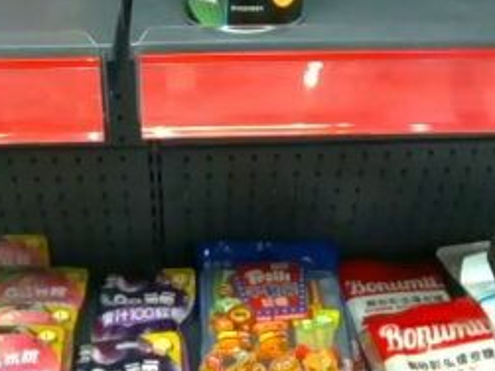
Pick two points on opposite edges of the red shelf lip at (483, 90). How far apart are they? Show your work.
Real span ≈ 3.9 cm
Opposite edges: (483, 49), (484, 132)
Span in pixels = √((484 − 483)² + (132 − 49)²) = 83 px
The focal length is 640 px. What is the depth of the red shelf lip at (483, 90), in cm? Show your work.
Distance = focal length × real span / span in pixels = 640 × 3.9 / 83 = 30.1 cm
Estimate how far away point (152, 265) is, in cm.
78.3
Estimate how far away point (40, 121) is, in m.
0.308
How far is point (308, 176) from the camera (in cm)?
71.4
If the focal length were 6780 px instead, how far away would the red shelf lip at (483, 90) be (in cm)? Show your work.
Distance = focal length × real span / span in pixels = 6780 × 3.9 / 83 = 318.6 cm
